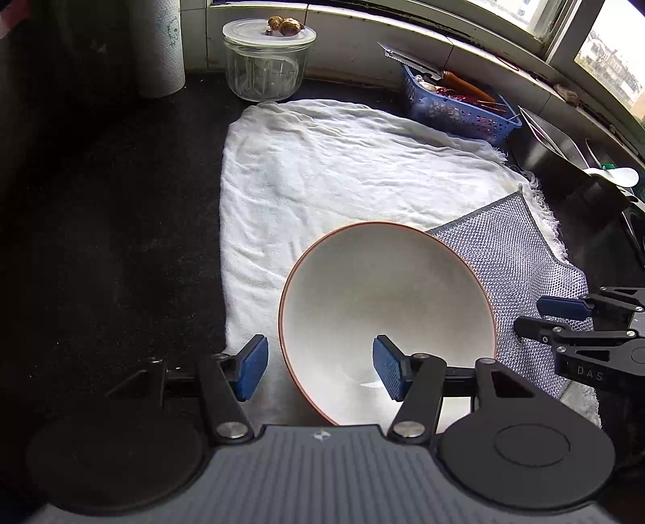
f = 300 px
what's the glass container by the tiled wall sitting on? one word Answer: counter
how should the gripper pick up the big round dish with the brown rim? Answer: Pinch it gently by the rim with one finger inside and one outside, and keep it level.
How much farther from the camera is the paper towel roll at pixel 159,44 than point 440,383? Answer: Approximately 6.3 in
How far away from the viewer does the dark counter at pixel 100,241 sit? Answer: Approximately 7.7 in
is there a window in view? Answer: Yes, part of a window shows at the top right.
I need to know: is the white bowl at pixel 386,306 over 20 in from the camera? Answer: No
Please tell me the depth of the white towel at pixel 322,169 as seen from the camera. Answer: Approximately 10.3 in
